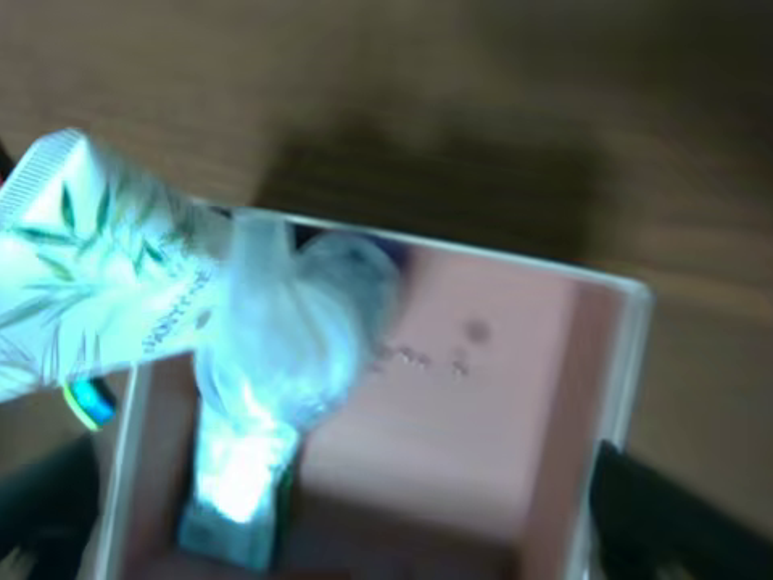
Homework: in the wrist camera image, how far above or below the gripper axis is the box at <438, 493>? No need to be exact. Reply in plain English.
Just 6 in down.

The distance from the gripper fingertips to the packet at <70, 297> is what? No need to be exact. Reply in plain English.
Looks like 3 in.

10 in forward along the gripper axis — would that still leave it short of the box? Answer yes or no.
no

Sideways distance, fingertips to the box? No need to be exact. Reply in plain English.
Should be 2 in to the right.

